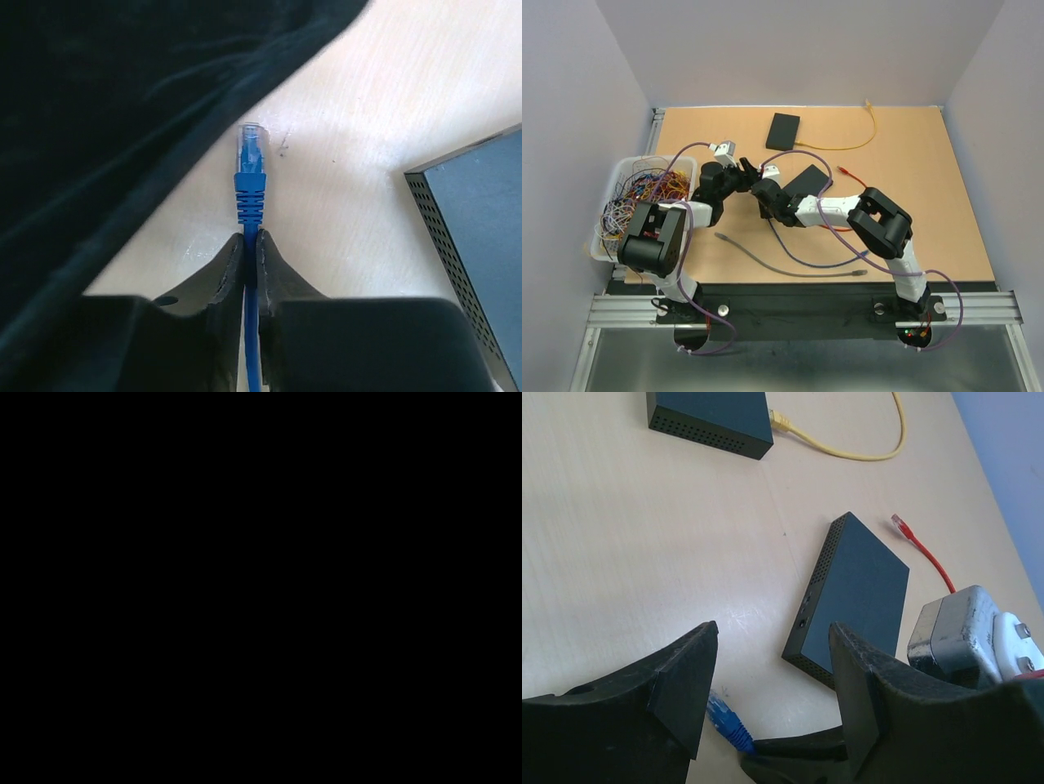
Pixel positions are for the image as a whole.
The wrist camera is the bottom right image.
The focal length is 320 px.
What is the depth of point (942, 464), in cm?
55.2
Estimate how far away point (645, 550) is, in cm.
21.1
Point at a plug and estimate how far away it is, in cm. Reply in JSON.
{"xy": [726, 718], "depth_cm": 19.9}
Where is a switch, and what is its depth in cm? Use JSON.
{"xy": [856, 596], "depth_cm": 28.5}
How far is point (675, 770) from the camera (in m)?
0.093
